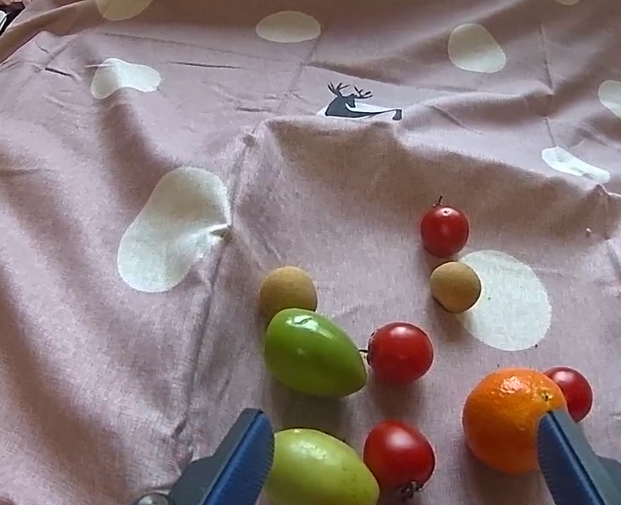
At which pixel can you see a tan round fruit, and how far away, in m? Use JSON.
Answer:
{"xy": [286, 291], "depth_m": 0.198}

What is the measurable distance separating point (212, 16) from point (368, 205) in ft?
1.051

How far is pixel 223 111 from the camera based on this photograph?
12.49 inches

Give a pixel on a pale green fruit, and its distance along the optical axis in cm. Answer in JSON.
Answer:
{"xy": [319, 480], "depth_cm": 13.2}

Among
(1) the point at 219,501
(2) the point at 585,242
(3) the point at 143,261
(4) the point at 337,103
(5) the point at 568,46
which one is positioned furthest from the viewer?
(5) the point at 568,46

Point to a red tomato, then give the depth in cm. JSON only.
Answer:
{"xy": [400, 454], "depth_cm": 15.0}

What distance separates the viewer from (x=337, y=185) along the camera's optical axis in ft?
0.856

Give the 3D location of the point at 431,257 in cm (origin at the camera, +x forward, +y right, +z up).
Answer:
(25.0, 7.0, -0.2)

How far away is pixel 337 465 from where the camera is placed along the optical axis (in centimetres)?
13.6

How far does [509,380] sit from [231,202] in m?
0.150

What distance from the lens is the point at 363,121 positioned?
273 mm

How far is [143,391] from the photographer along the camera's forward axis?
0.152 m

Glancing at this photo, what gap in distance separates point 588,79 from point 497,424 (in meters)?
0.452

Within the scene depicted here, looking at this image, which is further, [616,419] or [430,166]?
[430,166]

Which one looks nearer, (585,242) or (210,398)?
(210,398)

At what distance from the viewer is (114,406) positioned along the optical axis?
14.6cm

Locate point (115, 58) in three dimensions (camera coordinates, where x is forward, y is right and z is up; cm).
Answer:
(33.8, -17.9, 16.9)

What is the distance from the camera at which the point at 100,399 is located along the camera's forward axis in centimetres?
14.7

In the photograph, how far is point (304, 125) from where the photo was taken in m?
0.267

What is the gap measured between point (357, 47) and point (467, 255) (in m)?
0.259
